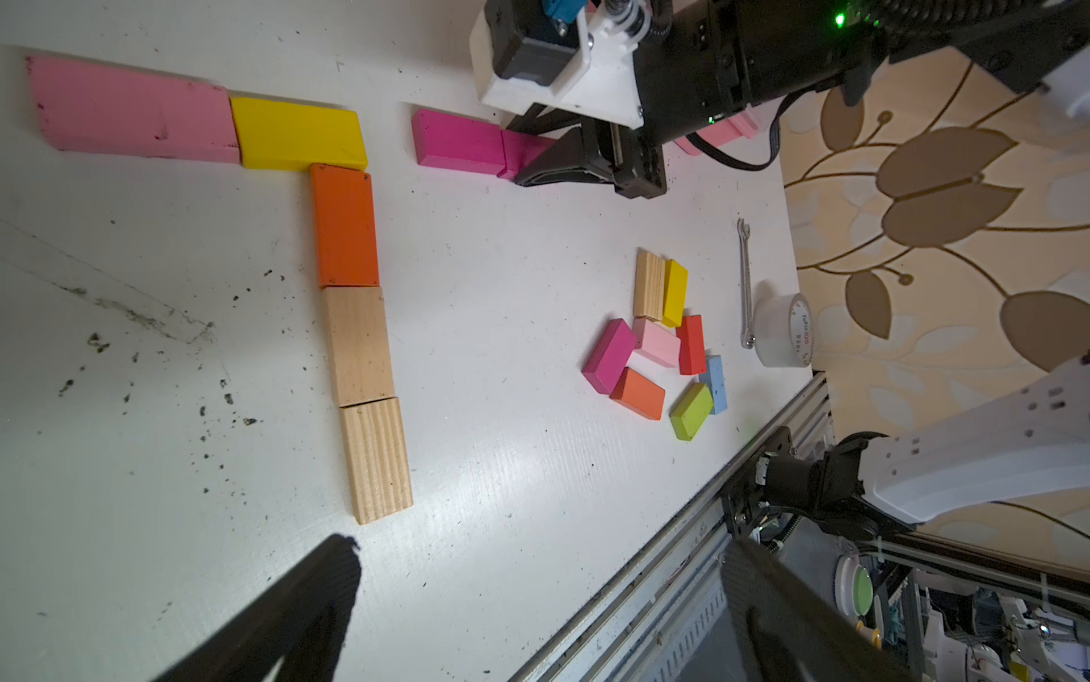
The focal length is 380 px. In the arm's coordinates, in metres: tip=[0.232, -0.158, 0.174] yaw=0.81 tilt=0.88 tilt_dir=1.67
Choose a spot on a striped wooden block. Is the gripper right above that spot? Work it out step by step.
Striped wooden block: at (377, 462)
Going straight down, the gripper lands at: (378, 471)
Gap right in the picture ≈ -0.001 m
Gap up in the picture ≈ 0.004 m
Picture right, in the arm's axes = (cos(yaw), sin(yaw)) = (cos(0.81), sin(0.81)) = (0.689, 0.724)
Picture up, in the arm's axes = (-sin(yaw), cos(yaw)) = (-0.724, 0.689)
Move = gap right · picture right + gap up · picture up = -0.001 · (0.689, 0.724) + 0.004 · (-0.724, 0.689) = (-0.004, 0.002) m
Goal = tip + move = (0.232, -0.158) + (-0.004, 0.002) = (0.228, -0.156) m
Distance to move = √((-0.004)² + 0.002²) = 0.004 m
Lined up (within 0.02 m)? 0.004 < 0.02, so yes
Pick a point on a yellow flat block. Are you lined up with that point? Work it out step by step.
Yellow flat block: at (297, 136)
Going straight down, the gripper lands at: (378, 471)
Gap right in the picture ≈ -0.053 m
Gap up in the picture ≈ 0.161 m
Picture right, in the arm's axes = (cos(yaw), sin(yaw)) = (cos(0.81), sin(0.81)) = (0.689, 0.724)
Picture up, in the arm's axes = (-sin(yaw), cos(yaw)) = (-0.724, 0.689)
Move = gap right · picture right + gap up · picture up = -0.053 · (0.689, 0.724) + 0.161 · (-0.724, 0.689) = (-0.153, 0.073) m
Goal = tip + move = (0.232, -0.158) + (-0.153, 0.073) = (0.079, -0.085) m
Distance to move = √((-0.153)² + 0.073²) = 0.170 m
Lined up (within 0.02 m)? 0.170 ≥ 0.02, so no
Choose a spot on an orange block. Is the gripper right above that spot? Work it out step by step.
Orange block: at (344, 228)
Going straight down, the gripper lands at: (378, 471)
Gap right in the picture ≈ -0.027 m
Gap up in the picture ≈ 0.121 m
Picture right, in the arm's axes = (cos(yaw), sin(yaw)) = (cos(0.81), sin(0.81)) = (0.689, 0.724)
Picture up, in the arm's axes = (-sin(yaw), cos(yaw)) = (-0.724, 0.689)
Move = gap right · picture right + gap up · picture up = -0.027 · (0.689, 0.724) + 0.121 · (-0.724, 0.689) = (-0.106, 0.064) m
Goal = tip + move = (0.232, -0.158) + (-0.106, 0.064) = (0.126, -0.094) m
Distance to move = √((-0.106)² + 0.064²) = 0.124 m
Lined up (within 0.02 m)? 0.124 ≥ 0.02, so no
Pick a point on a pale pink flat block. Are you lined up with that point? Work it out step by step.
Pale pink flat block: at (133, 109)
Going straight down, the gripper lands at: (378, 471)
Gap right in the picture ≈ -0.110 m
Gap up in the picture ≈ 0.148 m
Picture right, in the arm's axes = (cos(yaw), sin(yaw)) = (cos(0.81), sin(0.81)) = (0.689, 0.724)
Picture up, in the arm's axes = (-sin(yaw), cos(yaw)) = (-0.724, 0.689)
Move = gap right · picture right + gap up · picture up = -0.110 · (0.689, 0.724) + 0.148 · (-0.724, 0.689) = (-0.183, 0.022) m
Goal = tip + move = (0.232, -0.158) + (-0.183, 0.022) = (0.049, -0.136) m
Distance to move = √((-0.183)² + 0.022²) = 0.184 m
Lined up (within 0.02 m)? 0.184 ≥ 0.02, so no
